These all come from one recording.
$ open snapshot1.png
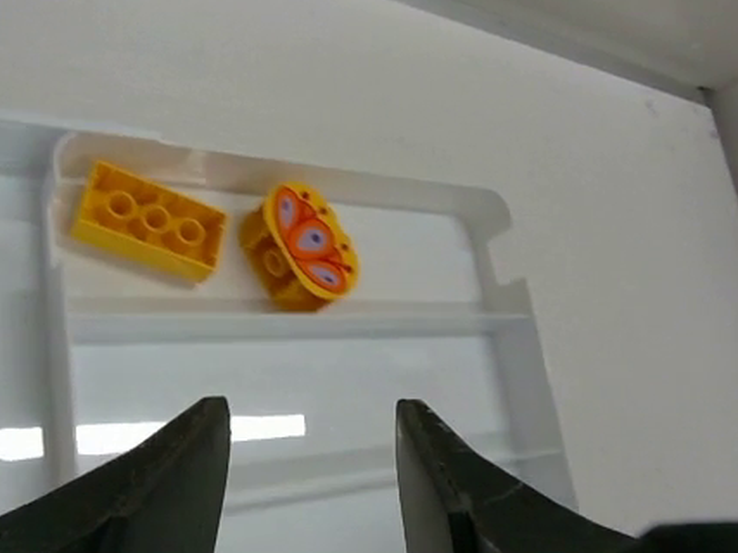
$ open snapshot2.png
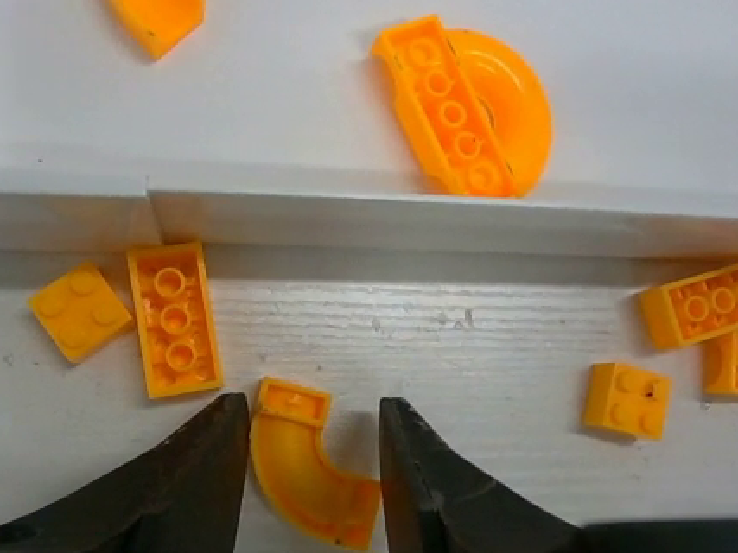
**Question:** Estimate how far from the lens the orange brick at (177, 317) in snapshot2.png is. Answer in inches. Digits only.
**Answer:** 5.8

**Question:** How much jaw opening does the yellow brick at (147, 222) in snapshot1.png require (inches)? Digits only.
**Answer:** 1.4

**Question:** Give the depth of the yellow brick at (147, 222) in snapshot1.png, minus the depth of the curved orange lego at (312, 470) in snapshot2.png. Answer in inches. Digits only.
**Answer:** 6.1

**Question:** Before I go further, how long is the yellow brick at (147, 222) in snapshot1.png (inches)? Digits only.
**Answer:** 2.5

